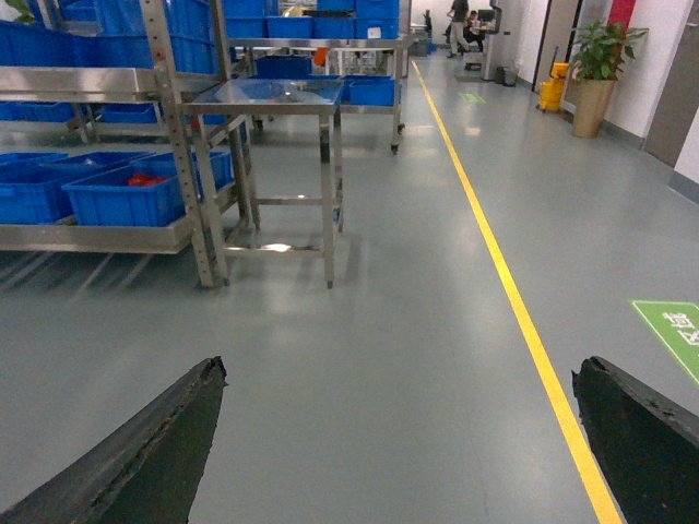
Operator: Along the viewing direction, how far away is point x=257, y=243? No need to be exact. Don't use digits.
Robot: two hundred thirty-four centimetres
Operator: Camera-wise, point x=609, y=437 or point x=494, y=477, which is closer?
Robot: point x=609, y=437
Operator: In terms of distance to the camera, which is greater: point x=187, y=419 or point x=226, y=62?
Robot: point x=226, y=62
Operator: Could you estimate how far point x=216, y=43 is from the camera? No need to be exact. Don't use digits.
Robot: one hundred ninety-nine centimetres
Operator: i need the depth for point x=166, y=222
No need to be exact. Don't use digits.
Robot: one hundred seventy-one centimetres
